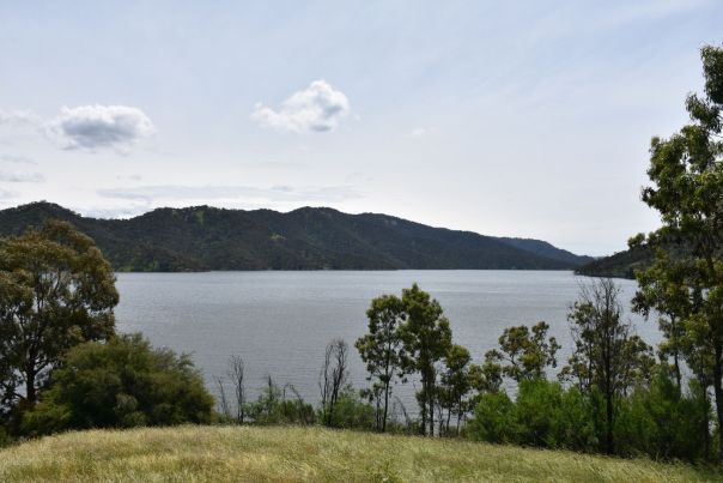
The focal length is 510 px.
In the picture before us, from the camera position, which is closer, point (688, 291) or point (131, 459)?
point (131, 459)

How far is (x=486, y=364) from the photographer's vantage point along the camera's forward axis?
4547 cm

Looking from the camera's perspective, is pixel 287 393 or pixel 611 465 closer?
pixel 611 465

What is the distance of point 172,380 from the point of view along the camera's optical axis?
3497 centimetres

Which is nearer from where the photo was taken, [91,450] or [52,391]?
[91,450]

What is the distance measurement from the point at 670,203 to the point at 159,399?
32.0 metres

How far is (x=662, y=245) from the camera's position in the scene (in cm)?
1900

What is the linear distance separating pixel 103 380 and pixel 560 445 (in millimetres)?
27357

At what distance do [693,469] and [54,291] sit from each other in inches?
1628

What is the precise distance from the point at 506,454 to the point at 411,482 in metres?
7.82

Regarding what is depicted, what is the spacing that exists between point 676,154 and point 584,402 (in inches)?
630

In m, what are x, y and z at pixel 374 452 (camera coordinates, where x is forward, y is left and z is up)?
(16.08, -0.39, -6.58)

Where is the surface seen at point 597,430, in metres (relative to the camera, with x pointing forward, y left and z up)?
(25.23, -11.60, -9.28)

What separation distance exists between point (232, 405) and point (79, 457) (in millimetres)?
46134

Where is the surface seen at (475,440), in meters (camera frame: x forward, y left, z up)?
(29.19, -6.49, -11.27)

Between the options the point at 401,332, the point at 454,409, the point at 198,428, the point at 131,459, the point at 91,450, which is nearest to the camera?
the point at 131,459

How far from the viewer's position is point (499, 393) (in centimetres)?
3105

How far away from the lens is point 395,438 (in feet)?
77.6

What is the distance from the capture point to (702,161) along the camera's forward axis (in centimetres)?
1429

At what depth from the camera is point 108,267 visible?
42.2m

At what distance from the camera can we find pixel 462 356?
4281 centimetres

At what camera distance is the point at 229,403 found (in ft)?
193

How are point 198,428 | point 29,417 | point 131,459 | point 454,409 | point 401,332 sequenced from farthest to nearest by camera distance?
point 454,409 > point 401,332 > point 29,417 > point 198,428 > point 131,459
